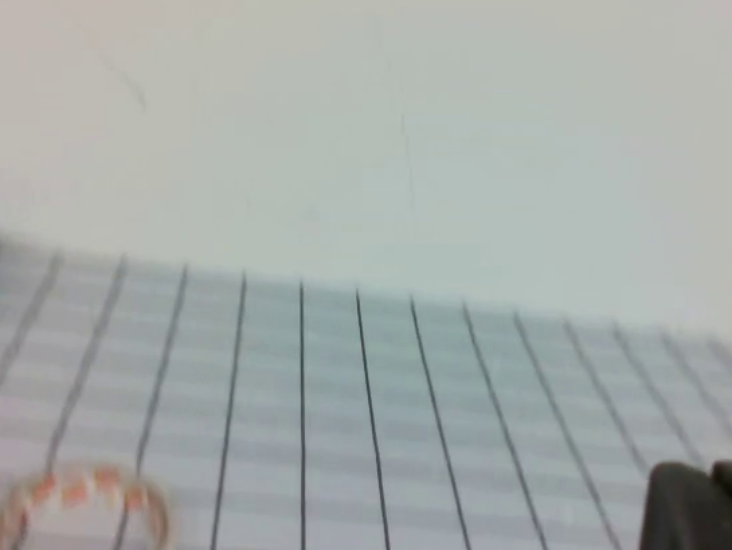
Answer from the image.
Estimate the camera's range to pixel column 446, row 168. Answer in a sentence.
Its depth is about 62.5cm.
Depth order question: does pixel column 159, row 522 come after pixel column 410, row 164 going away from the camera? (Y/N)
N
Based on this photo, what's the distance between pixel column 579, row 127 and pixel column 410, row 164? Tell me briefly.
approx 12.9cm
